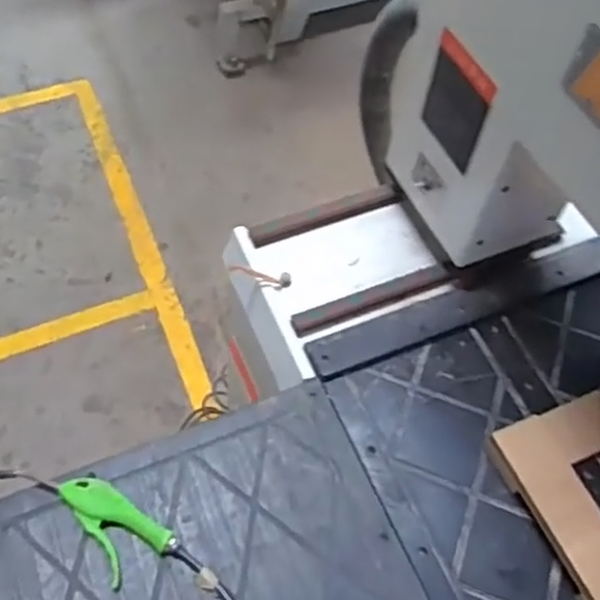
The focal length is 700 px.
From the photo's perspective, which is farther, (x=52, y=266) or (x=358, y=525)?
(x=52, y=266)

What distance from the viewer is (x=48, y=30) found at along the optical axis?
2.273 meters

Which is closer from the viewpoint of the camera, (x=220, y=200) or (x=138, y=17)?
(x=220, y=200)

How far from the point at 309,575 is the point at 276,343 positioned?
284 millimetres

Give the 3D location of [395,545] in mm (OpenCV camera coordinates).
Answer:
(102, 262, 765)

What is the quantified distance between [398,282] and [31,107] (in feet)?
5.142

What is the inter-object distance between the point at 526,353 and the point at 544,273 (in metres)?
0.119

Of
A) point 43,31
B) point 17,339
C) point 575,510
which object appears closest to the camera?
point 575,510

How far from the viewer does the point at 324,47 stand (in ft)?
7.193

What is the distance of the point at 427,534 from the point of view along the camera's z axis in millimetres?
774

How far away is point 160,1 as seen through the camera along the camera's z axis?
92.26 inches

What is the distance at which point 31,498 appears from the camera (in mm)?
765

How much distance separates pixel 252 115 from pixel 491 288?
4.397 feet

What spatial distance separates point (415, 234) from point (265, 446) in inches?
14.62

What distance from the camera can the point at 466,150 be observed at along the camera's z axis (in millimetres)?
790

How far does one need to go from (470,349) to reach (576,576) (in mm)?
279

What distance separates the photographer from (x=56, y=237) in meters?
1.867

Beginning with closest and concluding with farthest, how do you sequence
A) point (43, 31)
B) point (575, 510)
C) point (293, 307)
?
point (575, 510)
point (293, 307)
point (43, 31)

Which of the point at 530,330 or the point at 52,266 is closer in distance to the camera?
the point at 530,330

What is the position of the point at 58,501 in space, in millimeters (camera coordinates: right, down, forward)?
(-262, 218, 766)

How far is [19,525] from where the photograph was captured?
0.754 meters

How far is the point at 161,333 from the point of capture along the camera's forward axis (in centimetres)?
174.0

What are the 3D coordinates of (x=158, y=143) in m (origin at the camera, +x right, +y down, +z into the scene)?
(-0.428, -0.472, 2.083)
